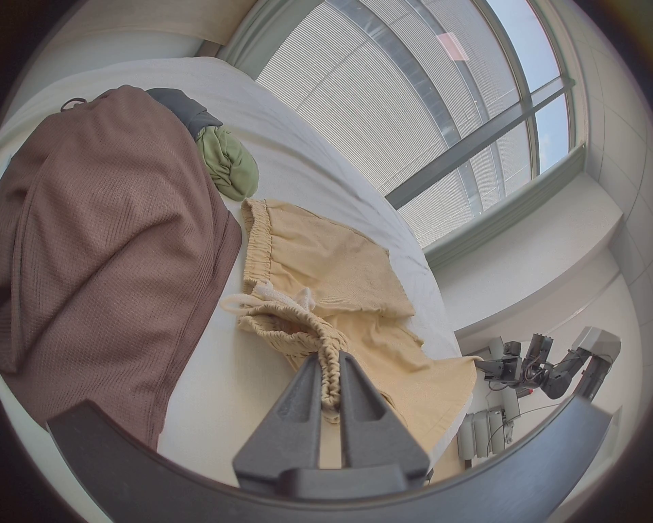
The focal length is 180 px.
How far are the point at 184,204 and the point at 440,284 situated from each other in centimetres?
229.3

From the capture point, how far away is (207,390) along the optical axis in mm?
108

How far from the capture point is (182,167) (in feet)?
0.45

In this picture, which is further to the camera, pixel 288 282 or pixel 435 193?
pixel 435 193

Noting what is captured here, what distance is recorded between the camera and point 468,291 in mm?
1598

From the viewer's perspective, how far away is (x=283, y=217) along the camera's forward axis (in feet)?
0.84

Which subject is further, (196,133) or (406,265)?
(406,265)

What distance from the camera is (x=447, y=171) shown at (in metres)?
1.12

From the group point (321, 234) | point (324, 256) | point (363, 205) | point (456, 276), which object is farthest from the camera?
point (456, 276)

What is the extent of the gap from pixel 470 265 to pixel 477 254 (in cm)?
14.6

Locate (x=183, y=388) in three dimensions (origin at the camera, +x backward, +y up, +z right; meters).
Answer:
(-0.096, -0.101, -0.114)

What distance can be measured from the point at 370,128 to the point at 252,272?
1.30 m

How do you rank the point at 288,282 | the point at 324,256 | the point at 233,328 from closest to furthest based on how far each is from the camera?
1. the point at 233,328
2. the point at 288,282
3. the point at 324,256

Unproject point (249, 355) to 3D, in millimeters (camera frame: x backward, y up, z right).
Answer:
(-151, -91, -76)

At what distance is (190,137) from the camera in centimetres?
15.6

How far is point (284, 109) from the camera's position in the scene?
657 mm

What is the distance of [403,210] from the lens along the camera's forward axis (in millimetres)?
1470

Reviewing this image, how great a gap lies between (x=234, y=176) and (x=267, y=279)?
154 millimetres

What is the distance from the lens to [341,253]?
0.33 meters

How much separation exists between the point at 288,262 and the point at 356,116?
48.60 inches

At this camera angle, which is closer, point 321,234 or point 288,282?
point 288,282

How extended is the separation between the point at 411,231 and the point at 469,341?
1820mm

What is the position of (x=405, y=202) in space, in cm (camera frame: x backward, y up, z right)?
(-137.4, 50.3, 67.2)
